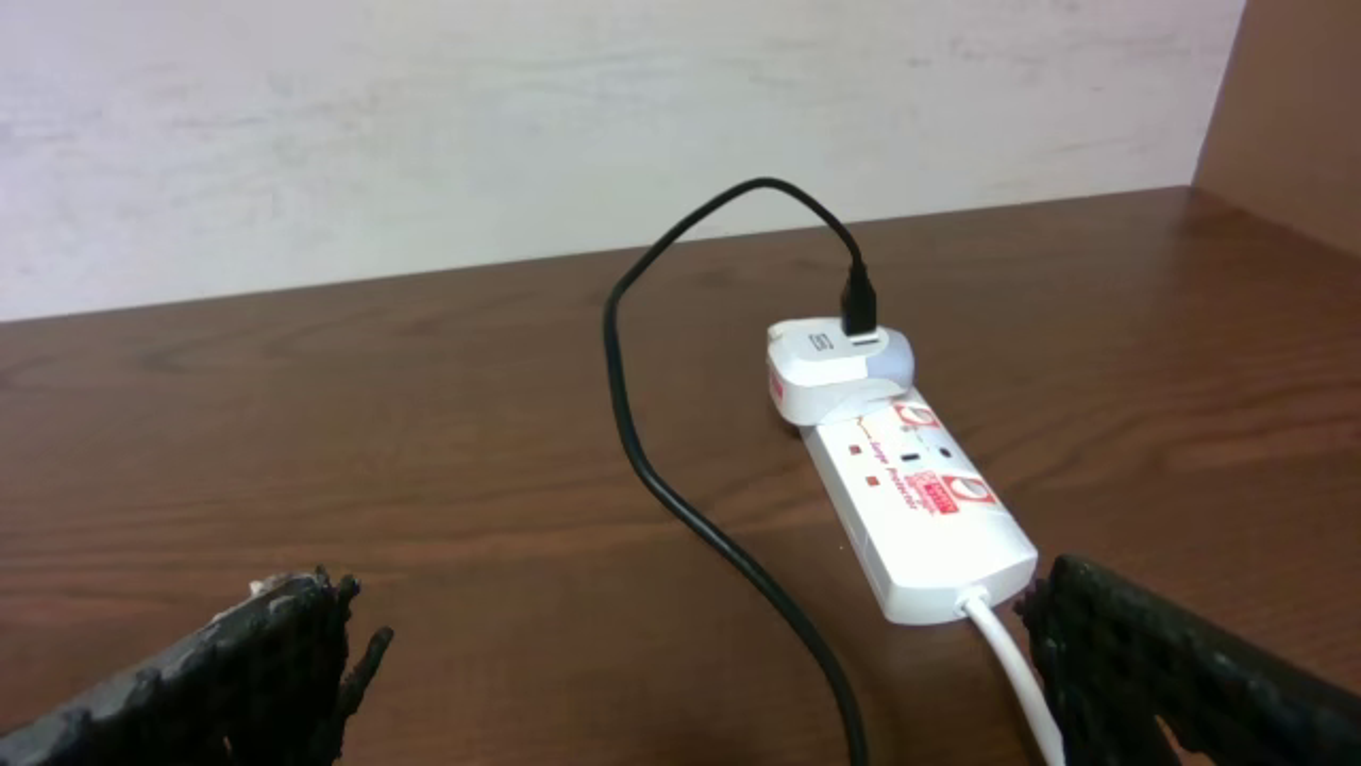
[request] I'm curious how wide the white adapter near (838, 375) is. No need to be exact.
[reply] 69 millimeters
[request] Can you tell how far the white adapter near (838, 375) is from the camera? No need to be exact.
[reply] 327 millimeters
